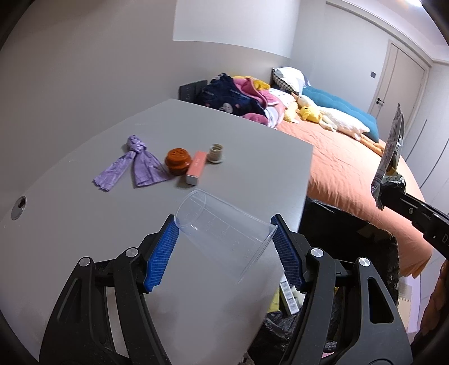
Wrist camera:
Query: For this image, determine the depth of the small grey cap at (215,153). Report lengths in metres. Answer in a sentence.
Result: The small grey cap at (215,153) is at a depth of 0.309 metres.
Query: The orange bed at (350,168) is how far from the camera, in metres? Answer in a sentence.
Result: Relative to the camera, the orange bed at (350,168) sits at a depth of 0.910 metres.
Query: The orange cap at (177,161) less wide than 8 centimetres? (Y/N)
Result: Y
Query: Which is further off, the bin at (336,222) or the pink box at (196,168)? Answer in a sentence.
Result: Between the bin at (336,222) and the pink box at (196,168), the greater distance from the camera belongs to the bin.
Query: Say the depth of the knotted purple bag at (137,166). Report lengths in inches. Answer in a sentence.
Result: The knotted purple bag at (137,166) is at a depth of 11.0 inches.
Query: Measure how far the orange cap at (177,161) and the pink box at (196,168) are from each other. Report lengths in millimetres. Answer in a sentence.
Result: The actual distance between the orange cap at (177,161) and the pink box at (196,168) is close to 31 millimetres.
